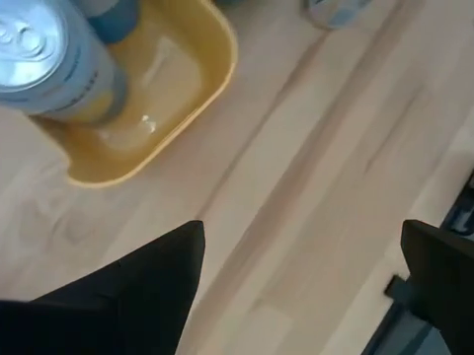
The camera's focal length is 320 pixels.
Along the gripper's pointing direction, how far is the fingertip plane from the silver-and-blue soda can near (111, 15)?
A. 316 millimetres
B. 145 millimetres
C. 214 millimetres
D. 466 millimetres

B

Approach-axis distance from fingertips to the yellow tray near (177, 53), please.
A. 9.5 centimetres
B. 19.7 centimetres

B

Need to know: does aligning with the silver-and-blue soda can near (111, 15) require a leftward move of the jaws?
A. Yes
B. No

A

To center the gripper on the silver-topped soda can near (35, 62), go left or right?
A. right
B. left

B

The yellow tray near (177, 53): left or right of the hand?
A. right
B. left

B

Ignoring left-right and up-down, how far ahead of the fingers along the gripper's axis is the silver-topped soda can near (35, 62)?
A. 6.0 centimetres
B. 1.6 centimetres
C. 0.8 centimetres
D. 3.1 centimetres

A

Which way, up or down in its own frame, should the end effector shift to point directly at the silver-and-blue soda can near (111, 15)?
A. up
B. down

A

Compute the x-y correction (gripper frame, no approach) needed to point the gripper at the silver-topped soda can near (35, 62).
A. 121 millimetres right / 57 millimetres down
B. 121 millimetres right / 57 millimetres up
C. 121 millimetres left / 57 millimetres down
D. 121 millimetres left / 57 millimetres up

D

